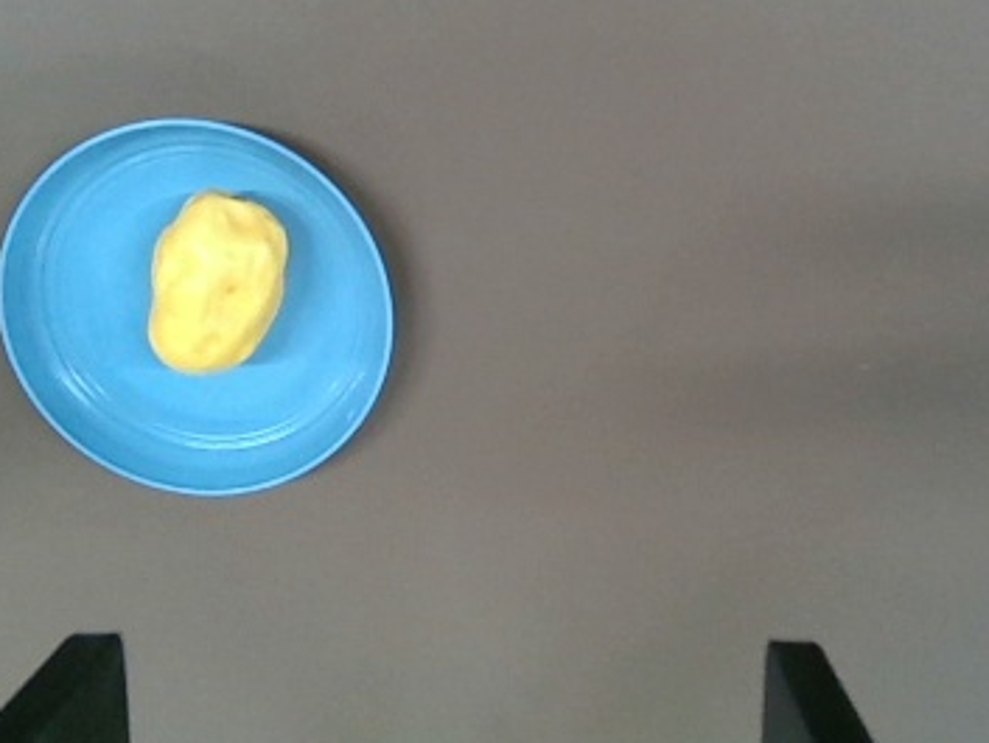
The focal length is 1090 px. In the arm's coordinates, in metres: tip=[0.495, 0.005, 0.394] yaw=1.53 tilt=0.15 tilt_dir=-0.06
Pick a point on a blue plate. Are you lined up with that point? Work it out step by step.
Blue plate: pixel (245, 430)
Spot straight below the gripper: (500, 183)
Error right in the picture ≈ -0.137 m
Error up in the picture ≈ -0.131 m
Picture right, in the arm's axes = (cos(yaw), sin(yaw)) = (cos(1.53), sin(1.53)) = (0.041, 0.999)
Picture up, in the arm's axes = (-sin(yaw), cos(yaw)) = (-0.999, 0.041)
Move = error right * picture right + error up * picture up = -0.137 * (0.041, 0.999) + (-0.131) * (-0.999, 0.041) = (0.125, -0.142) m
New position = tip + move = (0.495, 0.005) + (0.125, -0.142) = (0.620, -0.137) m
Length of the move = sqrt(0.125^2 + (-0.142)^2) = 0.189 m
Lined up (within 0.02 m)? 0.189 >= 0.02, so no
